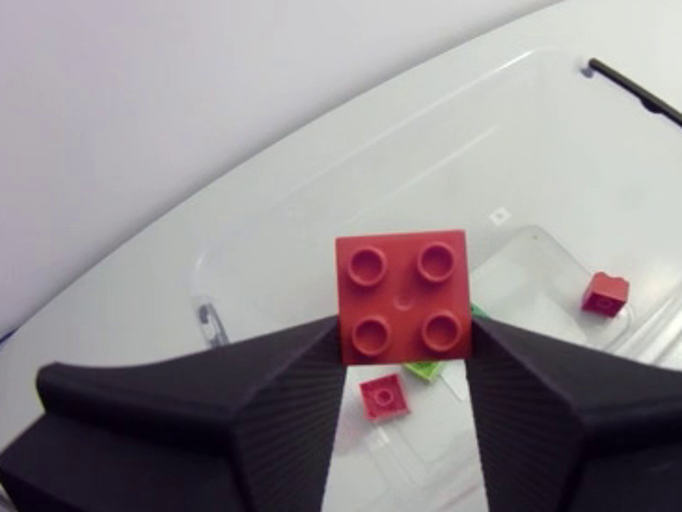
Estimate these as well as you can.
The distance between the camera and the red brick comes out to 10.1 cm.
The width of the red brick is 3.2 cm.
